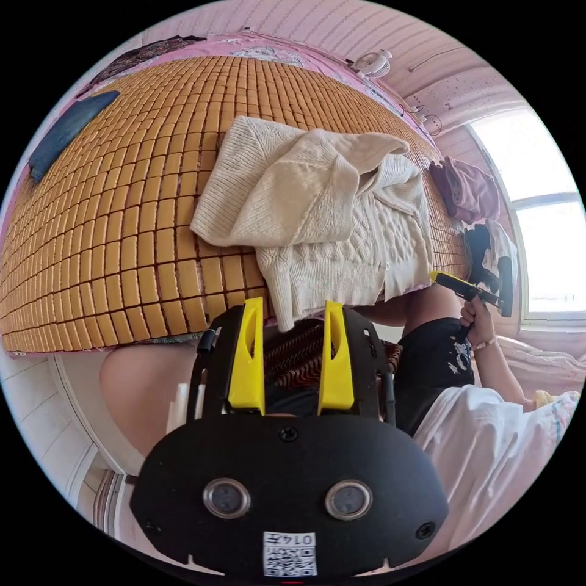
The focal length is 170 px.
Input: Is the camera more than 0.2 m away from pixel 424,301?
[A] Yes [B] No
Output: [A] Yes
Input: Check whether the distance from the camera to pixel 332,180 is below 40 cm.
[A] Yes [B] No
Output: [A] Yes
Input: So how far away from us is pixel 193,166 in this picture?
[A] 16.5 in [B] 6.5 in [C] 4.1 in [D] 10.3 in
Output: [B] 6.5 in
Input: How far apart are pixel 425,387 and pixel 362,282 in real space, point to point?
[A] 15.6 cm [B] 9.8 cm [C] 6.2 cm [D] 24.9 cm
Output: [D] 24.9 cm
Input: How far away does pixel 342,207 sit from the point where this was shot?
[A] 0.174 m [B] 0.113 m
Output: [A] 0.174 m
